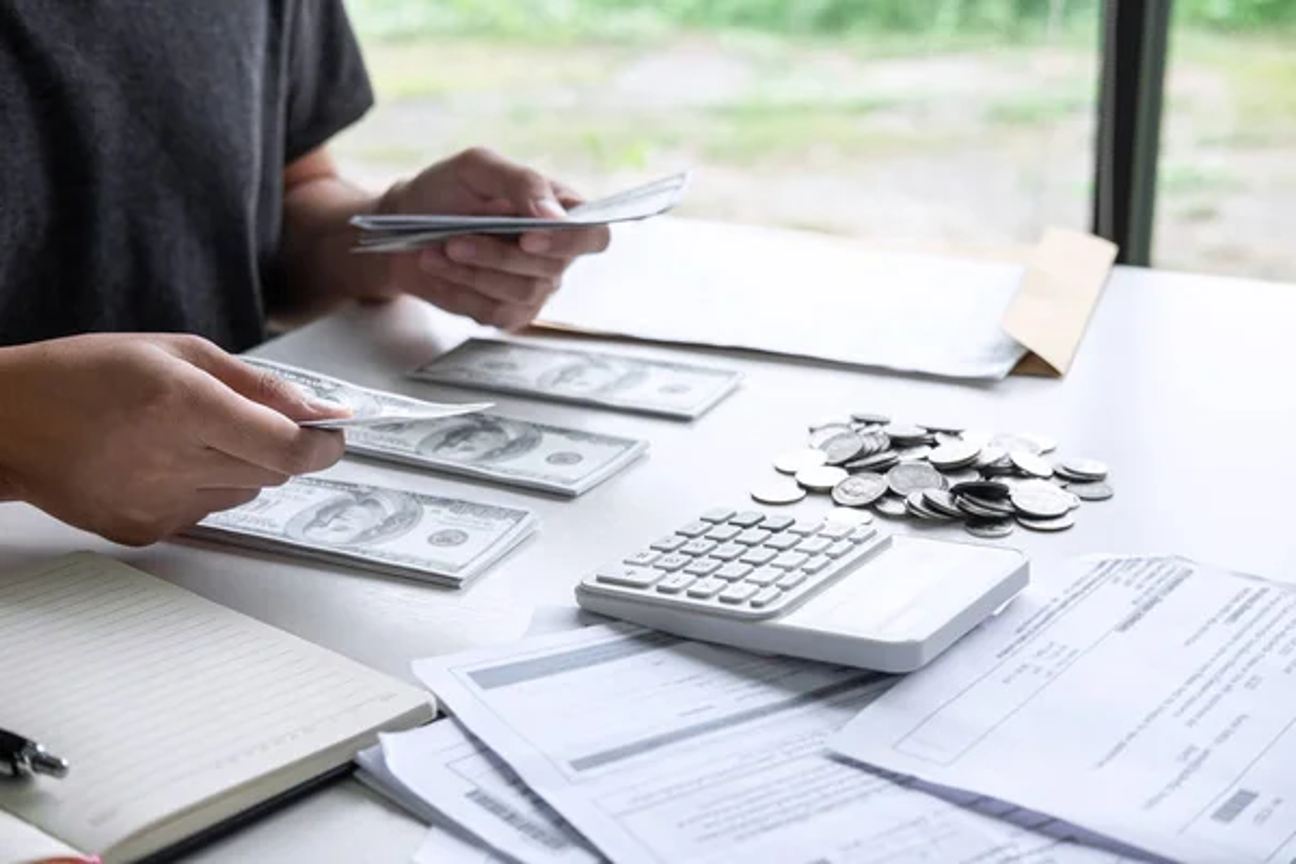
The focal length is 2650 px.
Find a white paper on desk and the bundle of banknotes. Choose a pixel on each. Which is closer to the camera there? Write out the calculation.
White paper on desk: pixel (793, 297), depth ≈ 137.4 cm
Bundle of banknotes: pixel (467, 437), depth ≈ 117.9 cm
Depths: 117.9 < 137.4
Closer: bundle of banknotes
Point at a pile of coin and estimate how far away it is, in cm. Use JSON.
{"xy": [938, 474], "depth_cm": 112.5}
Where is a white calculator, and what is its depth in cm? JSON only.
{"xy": [811, 586], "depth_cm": 99.0}
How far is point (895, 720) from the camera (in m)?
0.929
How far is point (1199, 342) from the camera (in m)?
1.294
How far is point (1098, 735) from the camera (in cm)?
91.6
